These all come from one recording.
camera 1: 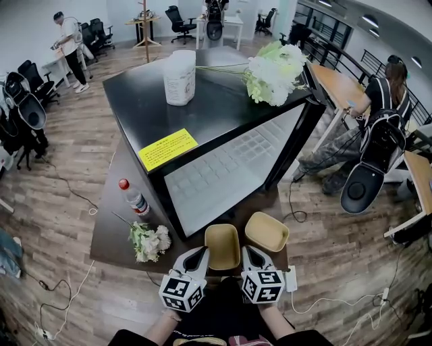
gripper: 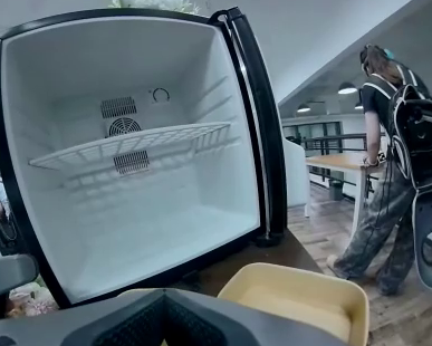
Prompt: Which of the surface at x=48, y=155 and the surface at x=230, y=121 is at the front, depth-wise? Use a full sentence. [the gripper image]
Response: Looking at the surface at x=48, y=155 and the surface at x=230, y=121, the camera sits closer to the surface at x=48, y=155.

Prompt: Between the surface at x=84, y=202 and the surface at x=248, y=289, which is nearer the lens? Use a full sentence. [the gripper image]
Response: When the surface at x=248, y=289 and the surface at x=84, y=202 are compared by distance to the camera, the closer is the surface at x=248, y=289.

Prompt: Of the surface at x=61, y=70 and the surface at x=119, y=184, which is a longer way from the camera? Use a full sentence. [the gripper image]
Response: Ranking the surface at x=61, y=70 and the surface at x=119, y=184 by depth, the farther comes out as the surface at x=119, y=184.

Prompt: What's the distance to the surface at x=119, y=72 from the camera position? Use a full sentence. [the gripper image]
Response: The camera sees the surface at x=119, y=72 at a depth of 12.8 inches.

